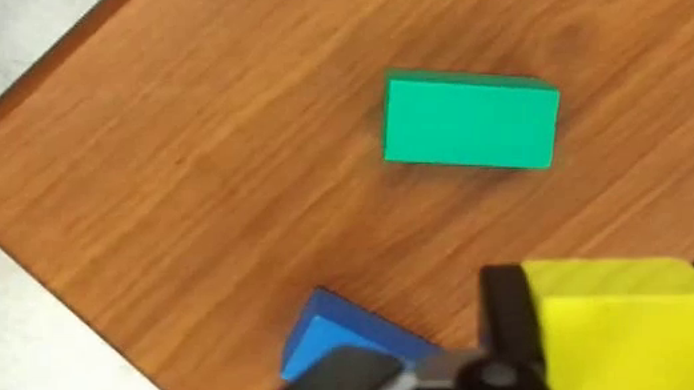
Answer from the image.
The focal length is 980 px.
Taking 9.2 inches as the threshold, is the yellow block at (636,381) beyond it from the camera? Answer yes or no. no
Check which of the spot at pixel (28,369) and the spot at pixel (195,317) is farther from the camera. the spot at pixel (28,369)
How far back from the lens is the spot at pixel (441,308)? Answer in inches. 15.2 inches
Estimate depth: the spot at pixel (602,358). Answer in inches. 5.6 inches
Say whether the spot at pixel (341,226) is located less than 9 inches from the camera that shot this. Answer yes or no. no
